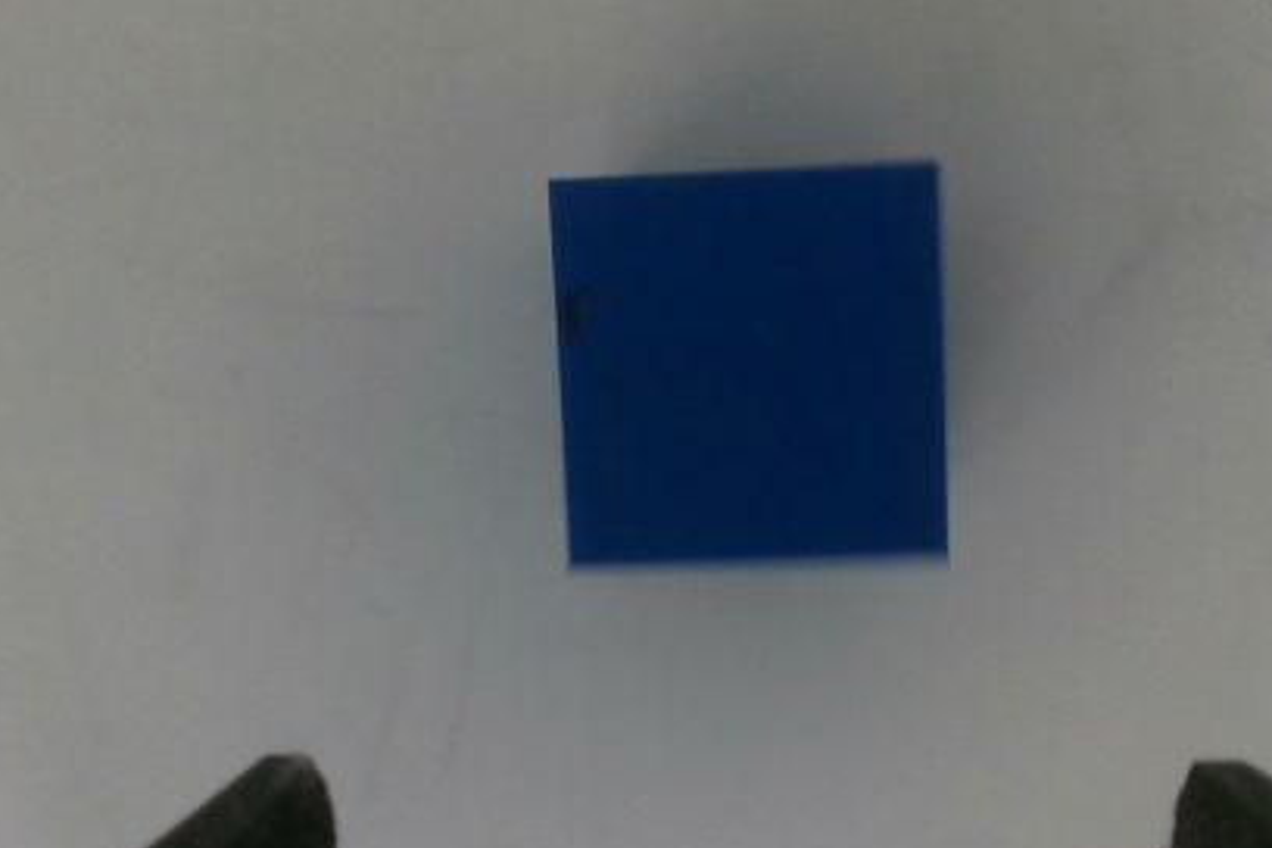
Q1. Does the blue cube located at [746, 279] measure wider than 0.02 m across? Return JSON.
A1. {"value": true}

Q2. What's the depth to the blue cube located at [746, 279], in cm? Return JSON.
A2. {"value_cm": 17.7}

